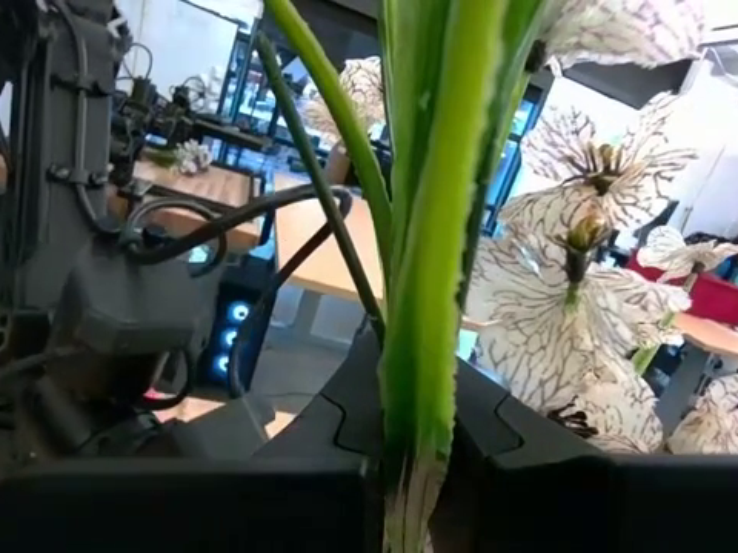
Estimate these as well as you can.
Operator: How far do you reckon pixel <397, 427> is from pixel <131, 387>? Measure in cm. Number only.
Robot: 21.6
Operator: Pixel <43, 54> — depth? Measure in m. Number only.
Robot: 0.301
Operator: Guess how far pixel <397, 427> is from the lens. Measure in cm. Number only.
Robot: 7.3
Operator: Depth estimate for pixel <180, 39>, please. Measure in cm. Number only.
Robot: 366.6
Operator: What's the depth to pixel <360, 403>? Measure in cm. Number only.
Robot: 7.2
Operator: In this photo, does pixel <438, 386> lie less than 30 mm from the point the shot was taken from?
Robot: nope
